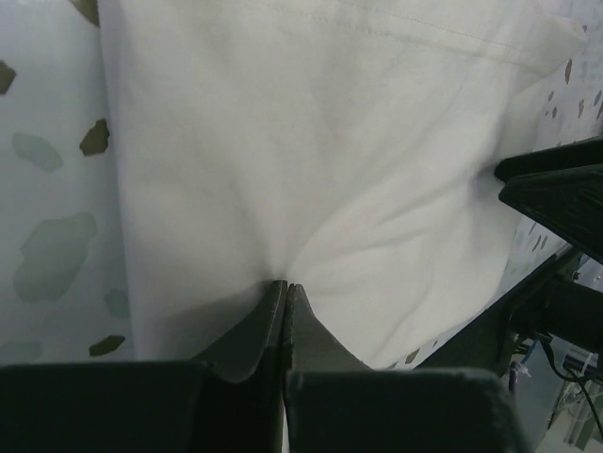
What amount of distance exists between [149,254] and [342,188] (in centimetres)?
8.0

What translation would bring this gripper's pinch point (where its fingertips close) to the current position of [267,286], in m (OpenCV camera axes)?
(-0.008, -0.002, -0.004)

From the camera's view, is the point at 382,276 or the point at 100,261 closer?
the point at 100,261

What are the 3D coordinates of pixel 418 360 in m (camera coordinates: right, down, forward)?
(0.083, 0.098, 0.272)

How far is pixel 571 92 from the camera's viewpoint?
0.983ft

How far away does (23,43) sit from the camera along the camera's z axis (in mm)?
82

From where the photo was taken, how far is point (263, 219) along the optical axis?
0.13 m

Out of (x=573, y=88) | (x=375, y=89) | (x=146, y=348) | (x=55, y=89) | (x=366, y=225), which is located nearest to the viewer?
(x=55, y=89)

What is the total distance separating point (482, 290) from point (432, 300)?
6.4 centimetres

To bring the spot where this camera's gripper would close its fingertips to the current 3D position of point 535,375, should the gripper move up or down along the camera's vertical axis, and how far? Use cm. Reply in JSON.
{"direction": "down", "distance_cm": 18.7}

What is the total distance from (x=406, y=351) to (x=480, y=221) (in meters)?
0.10

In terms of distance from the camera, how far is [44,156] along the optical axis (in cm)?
9.1

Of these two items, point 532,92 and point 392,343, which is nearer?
point 392,343

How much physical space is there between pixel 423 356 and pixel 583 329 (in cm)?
21.3

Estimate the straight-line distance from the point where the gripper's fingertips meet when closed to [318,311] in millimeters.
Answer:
28

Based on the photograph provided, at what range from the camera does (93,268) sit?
0.11m

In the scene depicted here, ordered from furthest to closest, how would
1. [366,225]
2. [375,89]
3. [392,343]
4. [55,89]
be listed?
1. [392,343]
2. [366,225]
3. [375,89]
4. [55,89]

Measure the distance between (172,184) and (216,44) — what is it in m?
0.04

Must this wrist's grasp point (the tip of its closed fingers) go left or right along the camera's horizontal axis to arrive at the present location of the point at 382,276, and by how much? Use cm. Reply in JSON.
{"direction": "right", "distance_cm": 4.7}

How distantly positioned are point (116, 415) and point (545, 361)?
67.0cm

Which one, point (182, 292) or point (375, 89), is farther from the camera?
point (375, 89)

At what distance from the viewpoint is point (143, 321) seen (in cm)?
11.8

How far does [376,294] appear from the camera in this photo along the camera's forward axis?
0.19 metres

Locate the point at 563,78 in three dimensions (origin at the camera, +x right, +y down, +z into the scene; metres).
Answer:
(0.198, -0.117, 0.281)

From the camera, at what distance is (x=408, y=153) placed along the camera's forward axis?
0.573 ft

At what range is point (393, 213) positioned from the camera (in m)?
0.18

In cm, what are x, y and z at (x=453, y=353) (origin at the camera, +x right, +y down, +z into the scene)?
(12.4, 10.5, 31.0)
